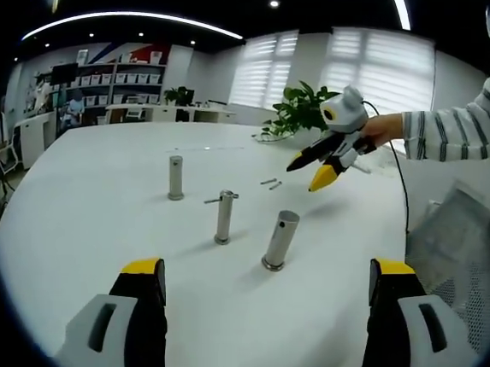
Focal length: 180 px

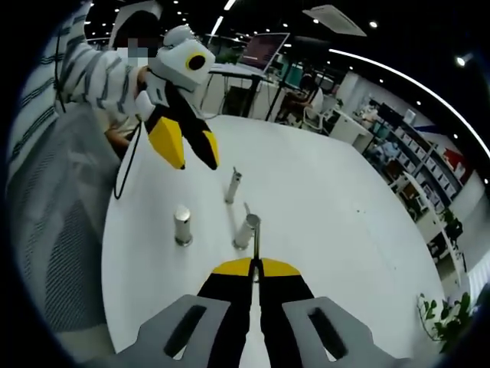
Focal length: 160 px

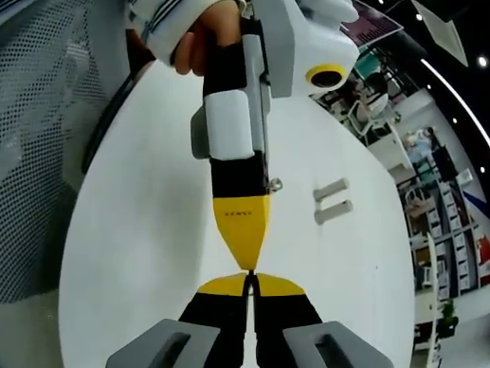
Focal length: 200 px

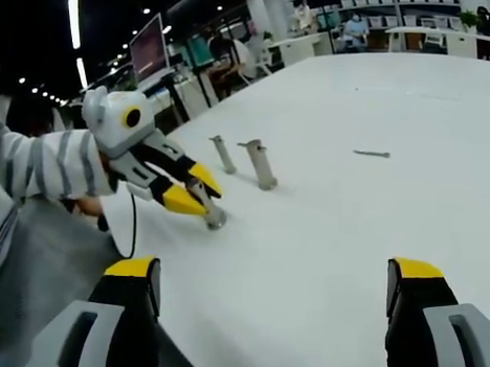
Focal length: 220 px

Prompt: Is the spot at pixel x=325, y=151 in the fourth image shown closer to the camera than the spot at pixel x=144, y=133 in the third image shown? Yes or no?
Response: No.

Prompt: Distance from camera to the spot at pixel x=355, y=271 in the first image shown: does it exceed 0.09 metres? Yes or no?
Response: Yes.

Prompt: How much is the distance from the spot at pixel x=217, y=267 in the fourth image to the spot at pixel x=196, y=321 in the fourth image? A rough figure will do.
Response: About 0.06 metres.

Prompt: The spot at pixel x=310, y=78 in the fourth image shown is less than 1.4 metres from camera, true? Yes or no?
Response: Yes.

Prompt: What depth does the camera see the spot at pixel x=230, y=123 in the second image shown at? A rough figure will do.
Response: About 0.53 metres.

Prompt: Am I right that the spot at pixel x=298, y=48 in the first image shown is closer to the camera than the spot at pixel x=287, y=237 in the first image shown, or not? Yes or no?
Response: No.

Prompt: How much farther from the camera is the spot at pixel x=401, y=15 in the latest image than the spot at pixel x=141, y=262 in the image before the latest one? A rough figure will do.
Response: 2.54 metres.

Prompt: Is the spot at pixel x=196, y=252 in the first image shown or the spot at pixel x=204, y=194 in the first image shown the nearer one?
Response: The spot at pixel x=196, y=252 in the first image shown.

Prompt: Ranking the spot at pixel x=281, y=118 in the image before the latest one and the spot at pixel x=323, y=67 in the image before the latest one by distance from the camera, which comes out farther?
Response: The spot at pixel x=281, y=118 in the image before the latest one.

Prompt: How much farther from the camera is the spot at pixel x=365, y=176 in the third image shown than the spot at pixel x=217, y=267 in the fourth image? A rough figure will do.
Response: 0.35 metres.

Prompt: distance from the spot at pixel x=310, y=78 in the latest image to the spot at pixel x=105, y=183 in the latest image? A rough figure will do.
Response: About 0.67 metres.

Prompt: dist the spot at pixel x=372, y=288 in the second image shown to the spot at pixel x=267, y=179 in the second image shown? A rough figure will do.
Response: About 0.36 metres.

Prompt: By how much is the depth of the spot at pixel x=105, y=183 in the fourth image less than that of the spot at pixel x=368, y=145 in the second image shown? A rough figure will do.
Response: 2.68 metres.

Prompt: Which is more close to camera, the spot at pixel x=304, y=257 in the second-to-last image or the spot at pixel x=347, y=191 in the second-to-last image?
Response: The spot at pixel x=304, y=257 in the second-to-last image.

